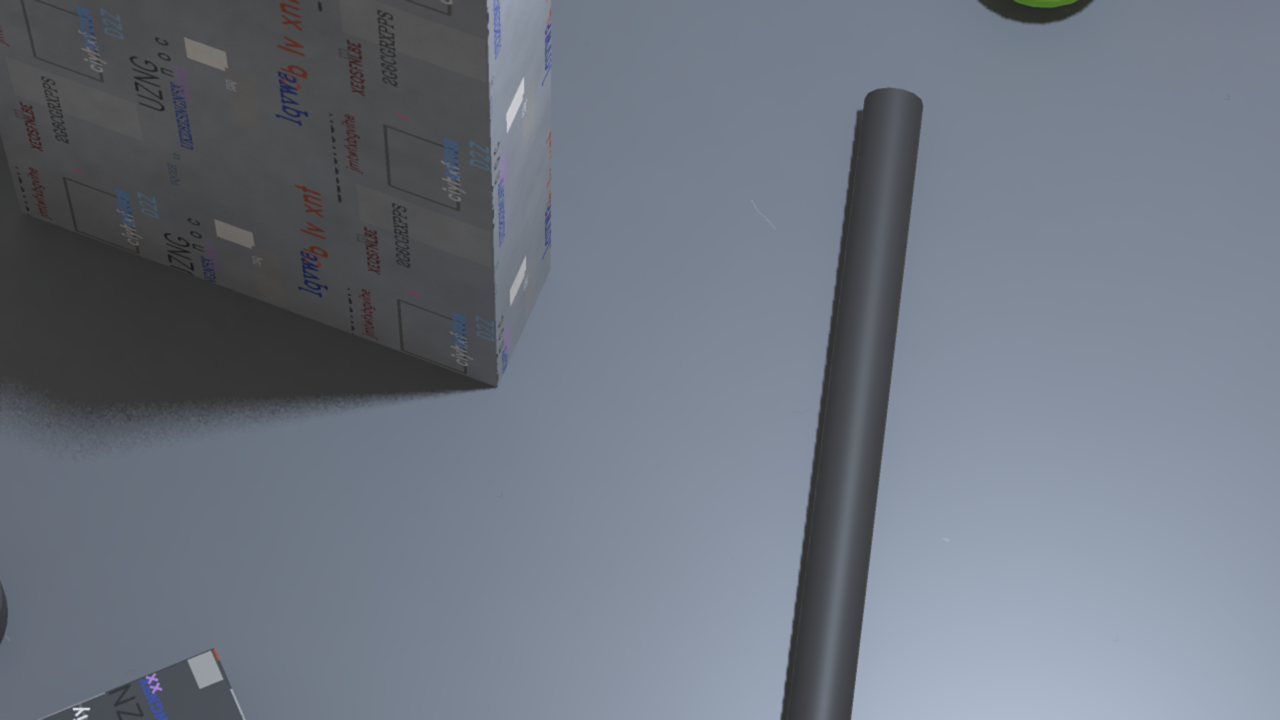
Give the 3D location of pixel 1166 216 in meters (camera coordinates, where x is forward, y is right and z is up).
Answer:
(1.668, 0.221, 0.060)

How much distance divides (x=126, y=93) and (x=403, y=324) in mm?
162

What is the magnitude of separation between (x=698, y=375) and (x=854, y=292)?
0.238 feet

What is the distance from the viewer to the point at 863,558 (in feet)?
5.176

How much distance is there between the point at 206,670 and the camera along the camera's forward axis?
1549mm

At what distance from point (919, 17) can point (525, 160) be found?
0.264 metres

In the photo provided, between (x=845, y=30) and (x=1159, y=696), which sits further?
(x=845, y=30)

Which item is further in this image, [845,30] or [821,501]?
[845,30]

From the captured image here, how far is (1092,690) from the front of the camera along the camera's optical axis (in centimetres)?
157.8

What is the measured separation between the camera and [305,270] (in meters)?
1.598

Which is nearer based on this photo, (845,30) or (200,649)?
(200,649)

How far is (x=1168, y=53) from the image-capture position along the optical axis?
66.98 inches

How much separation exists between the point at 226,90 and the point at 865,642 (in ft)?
1.115

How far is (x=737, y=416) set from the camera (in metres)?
1.625

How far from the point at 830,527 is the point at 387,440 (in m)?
0.185

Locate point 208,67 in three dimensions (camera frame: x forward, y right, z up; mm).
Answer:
(1469, -159, 108)

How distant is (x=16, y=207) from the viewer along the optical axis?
5.442ft

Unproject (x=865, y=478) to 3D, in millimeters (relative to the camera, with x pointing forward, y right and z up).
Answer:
(1589, 90, -47)

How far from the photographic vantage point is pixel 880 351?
1.613 m

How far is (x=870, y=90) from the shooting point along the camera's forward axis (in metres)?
1.691

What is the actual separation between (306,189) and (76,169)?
0.119 metres
